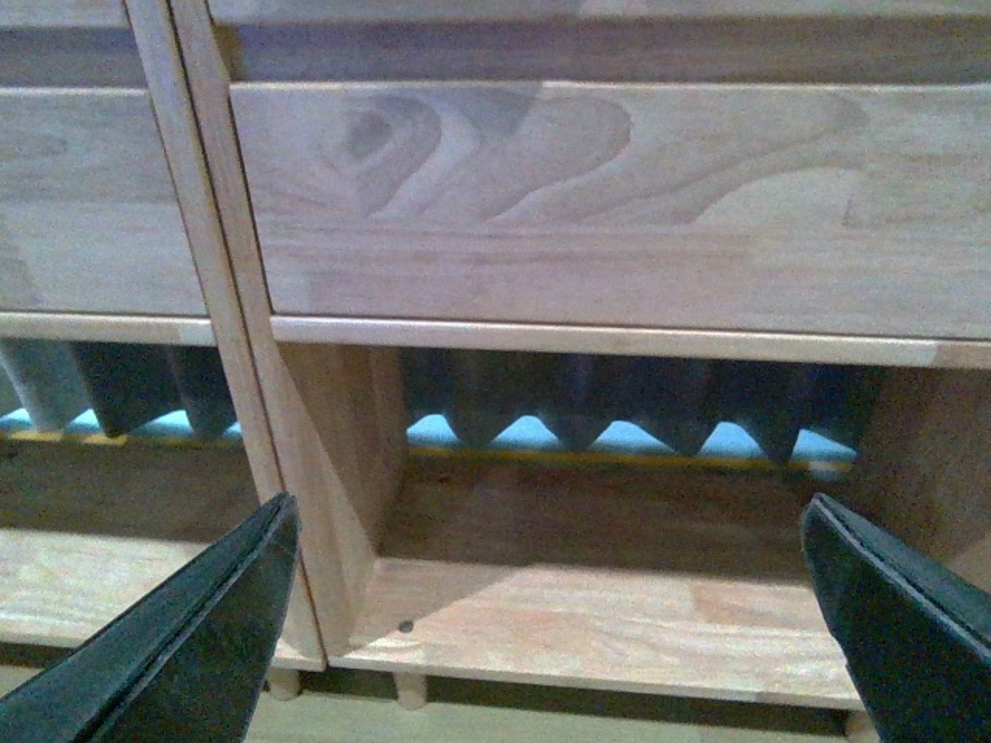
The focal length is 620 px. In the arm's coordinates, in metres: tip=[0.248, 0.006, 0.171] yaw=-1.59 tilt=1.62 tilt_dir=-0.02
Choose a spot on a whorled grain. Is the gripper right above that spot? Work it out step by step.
Whorled grain: at (466, 140)
Going straight down, the gripper lands: below the image
Offset right in the image: about -0.023 m
Offset up in the image: about 0.254 m
Image right, in the arm's axes = (cos(yaw), sin(yaw)) = (cos(-1.59), sin(-1.59)) = (-0.019, -1.000)
Image up, in the arm's axes = (-sin(yaw), cos(yaw)) = (1.000, -0.019)
Move = offset right * image right + offset up * image up = -0.023 * (-0.019, -1.000) + 0.254 * (1.000, -0.019) = (0.254, 0.018) m
Target = tip + move = (0.248, 0.006) + (0.254, 0.018) = (0.502, 0.024) m
Distance to move = sqrt(0.254^2 + 0.018^2) = 0.255 m
Lined up (within 0.02 m)? 0.255 >= 0.02, so no
